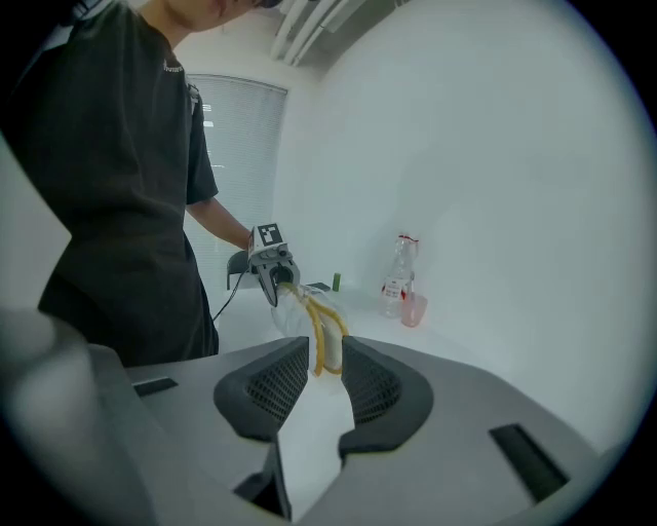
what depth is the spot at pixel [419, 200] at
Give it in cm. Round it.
around 47 centimeters

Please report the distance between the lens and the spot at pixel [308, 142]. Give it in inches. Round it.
around 41 inches

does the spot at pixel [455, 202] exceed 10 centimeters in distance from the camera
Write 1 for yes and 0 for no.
1

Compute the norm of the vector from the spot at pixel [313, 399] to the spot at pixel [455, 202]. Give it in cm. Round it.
around 59 centimeters

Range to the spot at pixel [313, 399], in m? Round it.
around 0.20 meters

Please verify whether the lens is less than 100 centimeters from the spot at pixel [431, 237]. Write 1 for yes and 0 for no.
1

